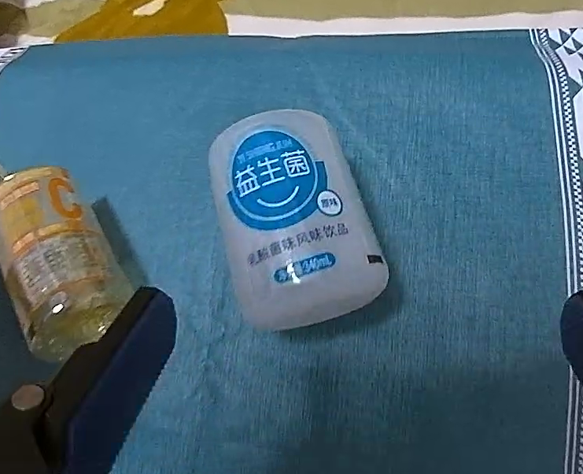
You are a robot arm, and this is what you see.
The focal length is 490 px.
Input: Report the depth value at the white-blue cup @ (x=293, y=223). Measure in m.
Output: 0.172
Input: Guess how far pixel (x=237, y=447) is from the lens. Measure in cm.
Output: 21.0
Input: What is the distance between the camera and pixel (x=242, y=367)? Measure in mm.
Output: 221
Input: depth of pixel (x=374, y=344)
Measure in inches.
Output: 8.3
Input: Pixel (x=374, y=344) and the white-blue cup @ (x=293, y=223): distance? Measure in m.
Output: 0.076
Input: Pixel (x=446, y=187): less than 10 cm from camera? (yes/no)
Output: No.
